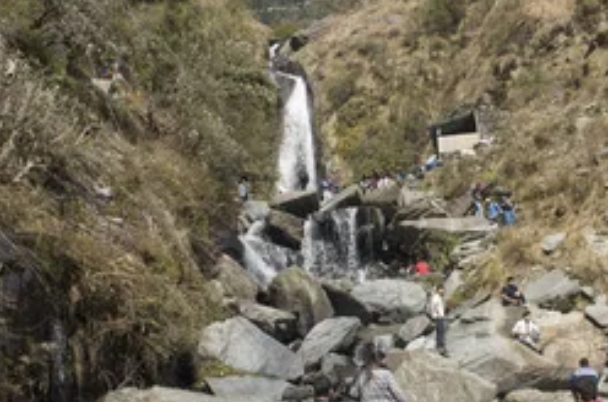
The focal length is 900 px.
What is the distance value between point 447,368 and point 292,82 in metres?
29.1

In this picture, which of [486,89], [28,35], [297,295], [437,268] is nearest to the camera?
[28,35]

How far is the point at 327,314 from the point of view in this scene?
895 inches

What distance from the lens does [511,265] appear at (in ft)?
79.0

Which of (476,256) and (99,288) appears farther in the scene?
(476,256)

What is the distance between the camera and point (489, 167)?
102 feet

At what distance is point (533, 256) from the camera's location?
23928mm

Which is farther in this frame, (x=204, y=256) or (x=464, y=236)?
(x=464, y=236)

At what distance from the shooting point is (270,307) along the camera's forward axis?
21746 millimetres

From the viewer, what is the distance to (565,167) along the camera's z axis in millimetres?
27460

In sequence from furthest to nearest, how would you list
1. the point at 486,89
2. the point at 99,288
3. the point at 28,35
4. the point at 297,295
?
the point at 486,89 → the point at 297,295 → the point at 28,35 → the point at 99,288

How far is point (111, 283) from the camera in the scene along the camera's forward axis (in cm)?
1389

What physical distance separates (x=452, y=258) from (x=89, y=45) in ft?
39.8

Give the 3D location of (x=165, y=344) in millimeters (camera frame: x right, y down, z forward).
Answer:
(-2177, 2292, 14435)

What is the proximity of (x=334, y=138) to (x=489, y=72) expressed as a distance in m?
9.51

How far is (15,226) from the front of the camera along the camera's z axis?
1312 centimetres

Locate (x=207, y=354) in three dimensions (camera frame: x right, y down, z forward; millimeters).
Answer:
(-1806, 2910, 17087)

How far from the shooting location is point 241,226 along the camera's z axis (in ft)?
87.3

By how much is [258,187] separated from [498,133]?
30.3 ft

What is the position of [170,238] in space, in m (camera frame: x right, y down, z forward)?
(-2.48, 0.74, 17.25)

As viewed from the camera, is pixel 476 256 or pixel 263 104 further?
pixel 263 104

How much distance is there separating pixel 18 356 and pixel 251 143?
54.5ft

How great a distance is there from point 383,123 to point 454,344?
2438 cm
